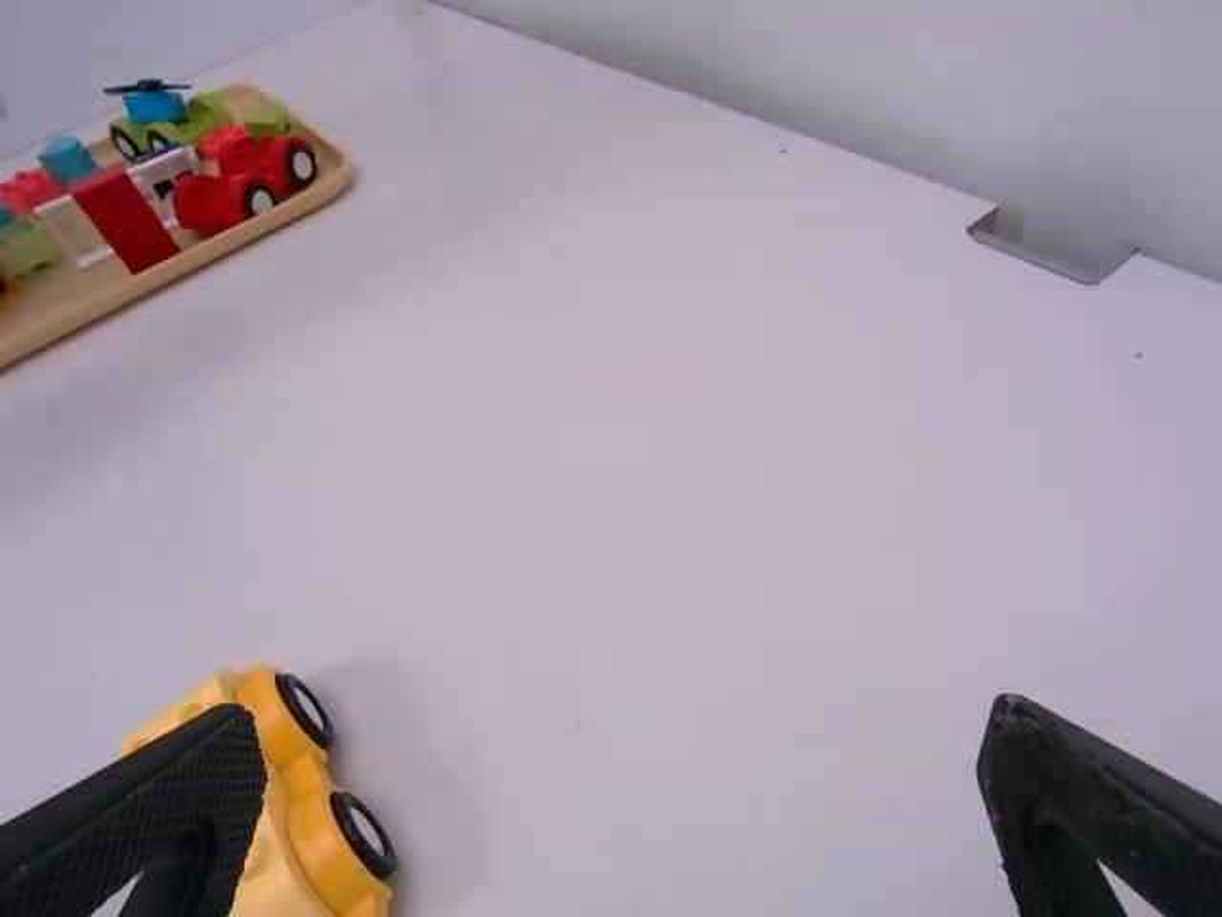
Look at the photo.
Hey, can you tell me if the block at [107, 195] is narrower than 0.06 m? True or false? true
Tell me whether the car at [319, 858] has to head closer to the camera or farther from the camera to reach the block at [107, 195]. farther
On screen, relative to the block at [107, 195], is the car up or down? down
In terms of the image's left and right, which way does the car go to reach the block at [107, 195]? left
